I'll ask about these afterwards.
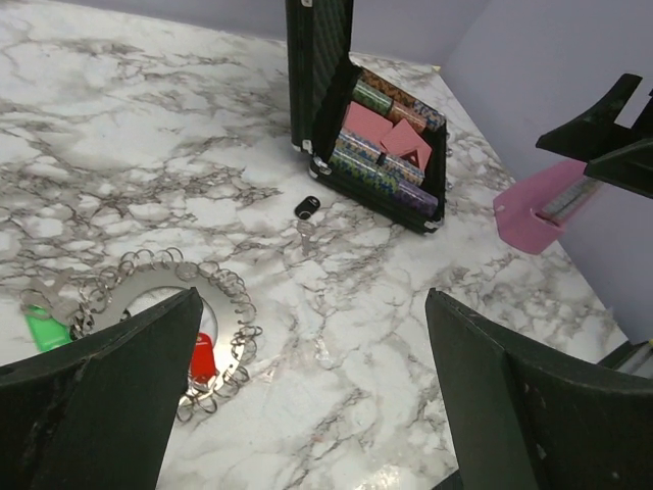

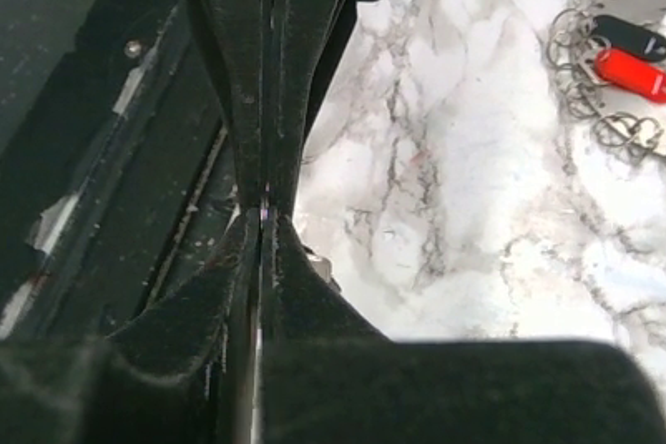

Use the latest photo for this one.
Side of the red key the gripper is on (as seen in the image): left
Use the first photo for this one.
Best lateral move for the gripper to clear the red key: right.
